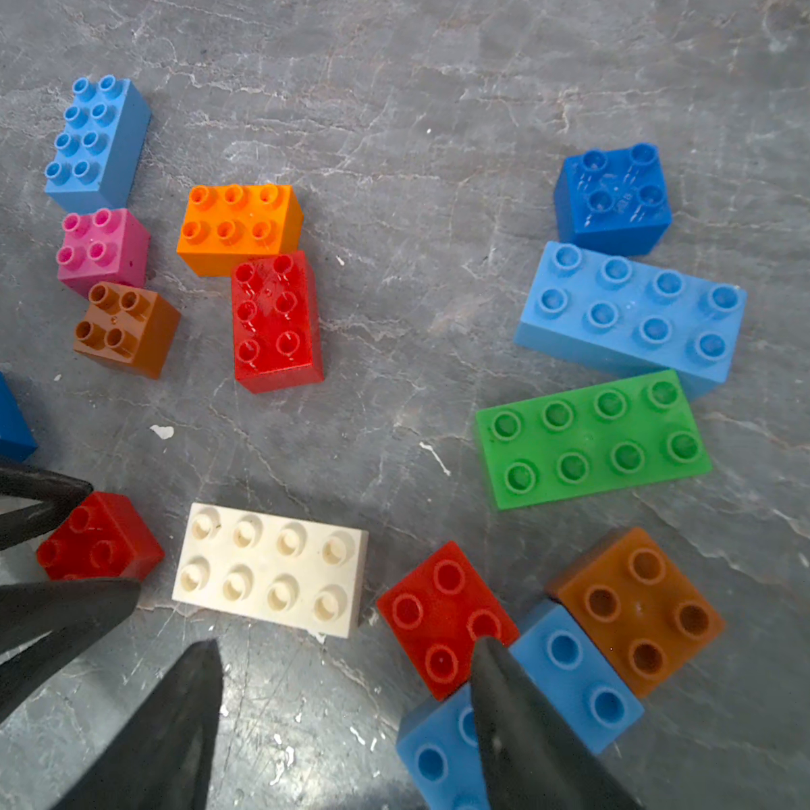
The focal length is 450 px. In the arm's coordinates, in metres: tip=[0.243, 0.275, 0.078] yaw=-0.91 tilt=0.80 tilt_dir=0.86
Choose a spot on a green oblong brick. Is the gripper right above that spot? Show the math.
Green oblong brick: at (590, 437)
Spot straight below the gripper: (387, 622)
Error right in the image ≈ 0.069 m
Error up in the image ≈ 0.054 m
Image right, in the arm's axes = (cos(yaw), sin(yaw)) = (cos(-0.91), sin(-0.91)) = (0.614, -0.790)
Image up, in the arm's axes = (-sin(yaw), cos(yaw)) = (0.790, 0.614)
Move = error right × image right + error up × image up = 0.069 × (0.614, -0.790) + 0.054 × (0.790, 0.614) = (0.085, -0.021) m
Goal = tip + move = (0.243, 0.275) + (0.085, -0.021) = (0.328, 0.254) m
Distance to move = √(0.085² + (-0.021)²) = 0.088 m
Lined up (within 0.02 m)? 0.088 ≥ 0.02, so no
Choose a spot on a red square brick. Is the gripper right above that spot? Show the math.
Red square brick: at (439, 602)
Spot straight below the gripper: (387, 622)
Error right in the image ≈ 0.018 m
Error up in the image ≈ 0.007 m
Image right, in the arm's axes = (cos(yaw), sin(yaw)) = (cos(-0.91), sin(-0.91)) = (0.614, -0.790)
Image up, in the arm's axes = (-sin(yaw), cos(yaw)) = (0.790, 0.614)
Move = error right × image right + error up × image up = 0.018 × (0.614, -0.790) + 0.007 × (0.790, 0.614) = (0.017, -0.010) m
Goal = tip + move = (0.243, 0.275) + (0.017, -0.010) = (0.260, 0.265) m
Distance to move = √(0.017² + (-0.010)²) = 0.01972 m
Lined up (within 0.02 m)? 0.01972 < 0.02, so yes
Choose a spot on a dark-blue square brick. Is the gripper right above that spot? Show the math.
Dark-blue square brick: at (614, 197)
Spot straight below the gripper: (387, 622)
Error right in the image ≈ 0.087 m
Error up in the image ≈ 0.133 m
Image right, in the arm's axes = (cos(yaw), sin(yaw)) = (cos(-0.91), sin(-0.91)) = (0.614, -0.790)
Image up, in the arm's axes = (-sin(yaw), cos(yaw)) = (0.790, 0.614)
Move = error right × image right + error up × image up = 0.087 × (0.614, -0.790) + 0.133 × (0.790, 0.614) = (0.158, 0.013) m
Goal = tip + move = (0.243, 0.275) + (0.158, 0.013) = (0.401, 0.288) m
Distance to move = √(0.158² + 0.013²) = 0.159 m
Lined up (within 0.02 m)? 0.159 ≥ 0.02, so no
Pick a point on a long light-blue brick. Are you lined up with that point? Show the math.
Long light-blue brick: at (634, 315)
Spot straight below the gripper: (387, 622)
Error right in the image ≈ 0.088 m
Error up in the image ≈ 0.091 m
Image right, in the arm's axes = (cos(yaw), sin(yaw)) = (cos(-0.91), sin(-0.91)) = (0.614, -0.790)
Image up, in the arm's axes = (-sin(yaw), cos(yaw)) = (0.790, 0.614)
Move = error right × image right + error up × image up = 0.088 × (0.614, -0.790) + 0.091 × (0.790, 0.614) = (0.126, -0.014) m
Goal = tip + move = (0.243, 0.275) + (0.126, -0.014) = (0.369, 0.261) m
Distance to move = √(0.126² + (-0.014)²) = 0.127 m
Lined up (within 0.02 m)? 0.127 ≥ 0.02, so no
